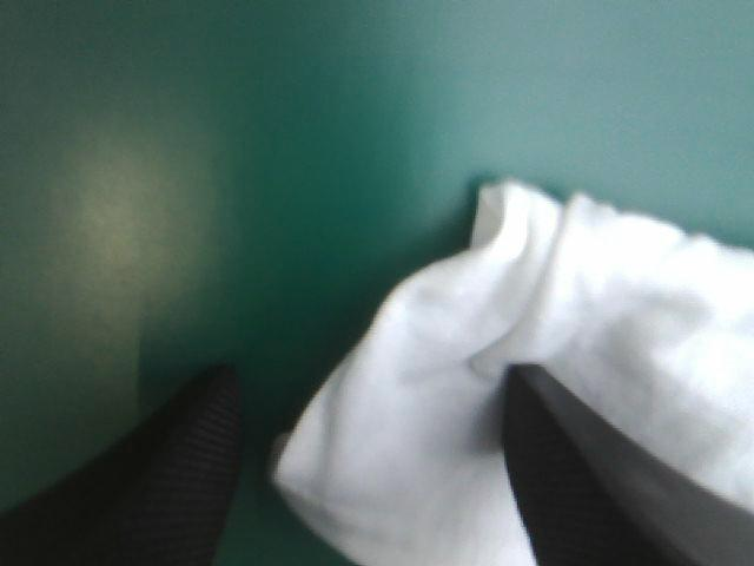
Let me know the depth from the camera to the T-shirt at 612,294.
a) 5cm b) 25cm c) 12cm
c
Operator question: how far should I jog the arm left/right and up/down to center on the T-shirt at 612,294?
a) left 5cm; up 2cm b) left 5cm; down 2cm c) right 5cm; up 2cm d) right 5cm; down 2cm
c
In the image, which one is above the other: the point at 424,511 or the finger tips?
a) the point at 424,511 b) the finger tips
b
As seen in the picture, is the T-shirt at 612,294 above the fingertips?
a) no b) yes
b
